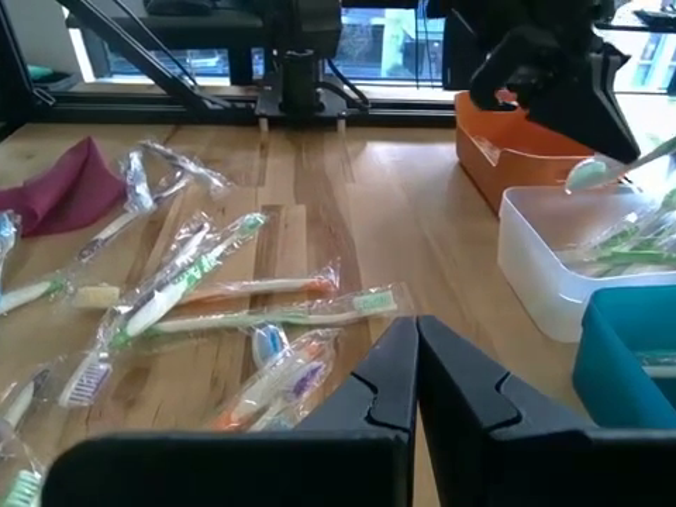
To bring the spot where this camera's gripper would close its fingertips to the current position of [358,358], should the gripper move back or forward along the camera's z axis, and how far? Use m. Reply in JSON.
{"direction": "forward", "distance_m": 0.194}

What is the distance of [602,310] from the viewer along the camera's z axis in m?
0.268

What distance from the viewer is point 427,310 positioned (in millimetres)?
341

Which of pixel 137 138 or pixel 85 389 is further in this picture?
pixel 137 138

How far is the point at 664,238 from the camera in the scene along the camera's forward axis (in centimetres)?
33.3

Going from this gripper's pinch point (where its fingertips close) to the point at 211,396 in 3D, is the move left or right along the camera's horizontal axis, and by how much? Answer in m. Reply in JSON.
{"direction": "left", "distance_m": 0.094}

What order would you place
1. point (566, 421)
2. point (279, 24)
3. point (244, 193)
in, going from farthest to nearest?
point (279, 24), point (244, 193), point (566, 421)

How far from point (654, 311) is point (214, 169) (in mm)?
444

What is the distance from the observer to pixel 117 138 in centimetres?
58.6

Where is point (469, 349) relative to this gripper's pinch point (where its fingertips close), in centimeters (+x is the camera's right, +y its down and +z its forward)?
(0.4, -0.1, -2.6)

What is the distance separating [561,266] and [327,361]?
0.531 feet

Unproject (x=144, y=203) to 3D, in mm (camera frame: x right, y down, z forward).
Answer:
(-164, -43, 405)

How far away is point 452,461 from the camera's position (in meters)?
0.073

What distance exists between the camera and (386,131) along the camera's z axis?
0.640 meters

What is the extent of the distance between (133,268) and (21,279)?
77 mm

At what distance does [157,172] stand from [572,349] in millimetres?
433

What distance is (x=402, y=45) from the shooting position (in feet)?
10.687

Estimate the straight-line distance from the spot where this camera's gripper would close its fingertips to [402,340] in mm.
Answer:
21

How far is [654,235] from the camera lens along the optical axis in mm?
337

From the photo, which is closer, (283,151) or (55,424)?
(55,424)

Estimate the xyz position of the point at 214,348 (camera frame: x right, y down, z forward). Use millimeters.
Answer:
(-80, 62, 307)

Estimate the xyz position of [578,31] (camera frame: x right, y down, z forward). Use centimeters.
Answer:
(15.6, -14.5, 28.2)

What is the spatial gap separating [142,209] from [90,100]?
1.110 ft

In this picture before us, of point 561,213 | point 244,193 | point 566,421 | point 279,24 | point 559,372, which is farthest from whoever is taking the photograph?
point 279,24

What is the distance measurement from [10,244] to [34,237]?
0.040 m

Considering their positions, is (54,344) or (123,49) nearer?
(54,344)

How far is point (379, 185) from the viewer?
50.8 cm
